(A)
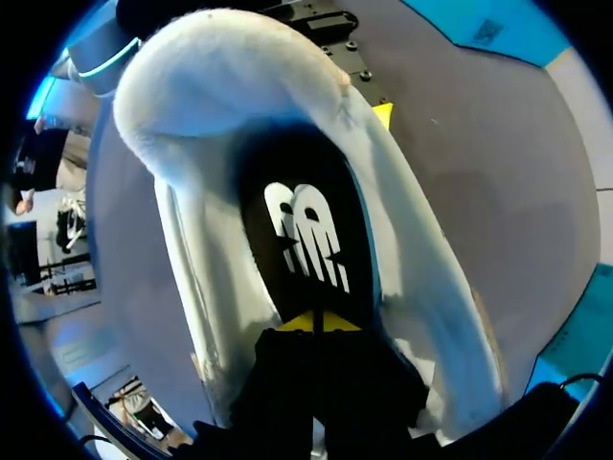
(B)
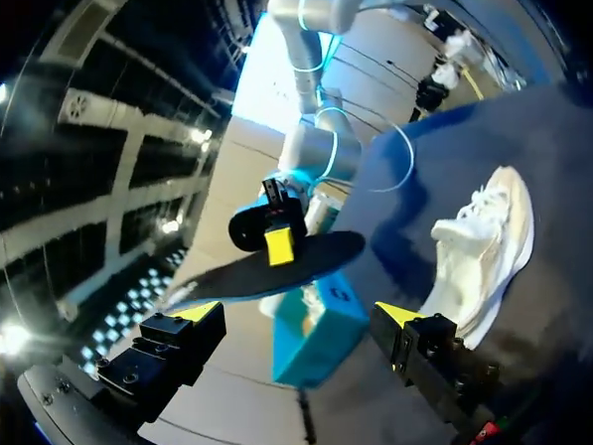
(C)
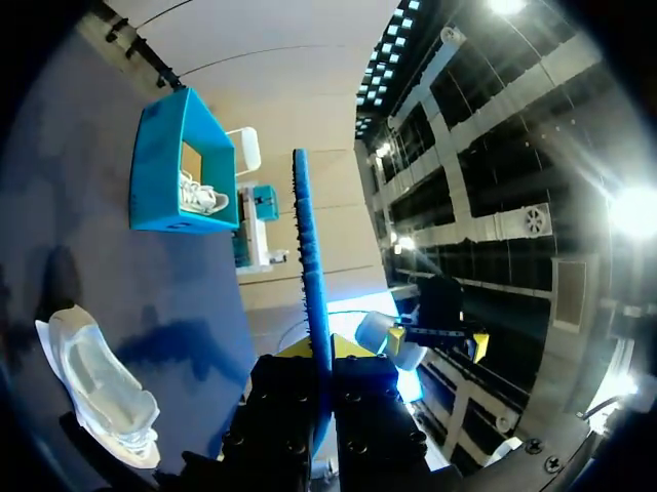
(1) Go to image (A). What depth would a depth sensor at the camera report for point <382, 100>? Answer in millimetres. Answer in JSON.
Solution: {"value_mm": 74}
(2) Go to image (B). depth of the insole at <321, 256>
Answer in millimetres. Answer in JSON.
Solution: {"value_mm": 185}
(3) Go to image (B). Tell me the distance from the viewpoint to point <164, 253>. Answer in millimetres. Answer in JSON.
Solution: {"value_mm": 5762}
